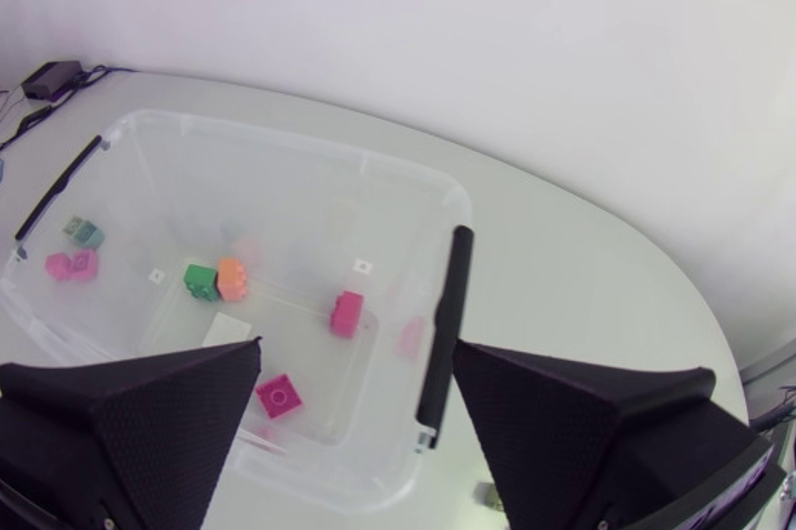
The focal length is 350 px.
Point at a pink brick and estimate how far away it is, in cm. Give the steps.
Position in the image: (346, 315)
Edge pixels: (338, 335), (353, 291)
Apparent span = √((353 - 338)² + (335 - 291)²) = 46 px
Physical span ≈ 4.3 cm
Distance from the camera = focal length · physical span / apparent span = 350 · 4.3 / 46 = 32.7 cm
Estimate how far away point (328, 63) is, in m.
0.490
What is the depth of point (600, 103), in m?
0.366
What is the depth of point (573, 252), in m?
0.420
